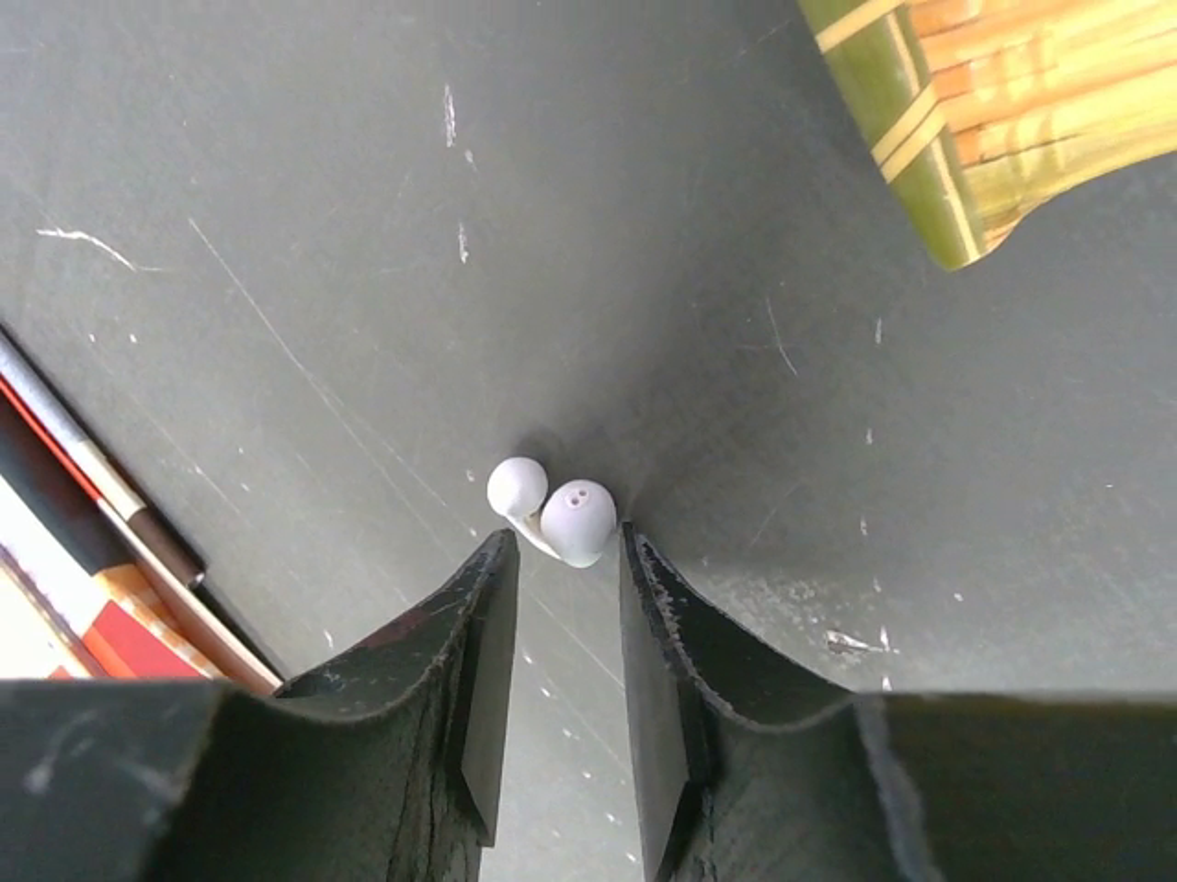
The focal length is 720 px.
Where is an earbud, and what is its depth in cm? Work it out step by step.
Pixel: (574, 528)
Opposite edges: (489, 477), (609, 537)
Apparent size = sqrt((609 - 489)^2 + (537 - 477)^2) = 134 px
Physical size ≈ 2.8 cm
Depth = focal length * physical size / apparent size = 720 * 2.8 / 134 = 15.0 cm
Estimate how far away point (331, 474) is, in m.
0.19
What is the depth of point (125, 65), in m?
0.16
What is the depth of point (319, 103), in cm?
14.1
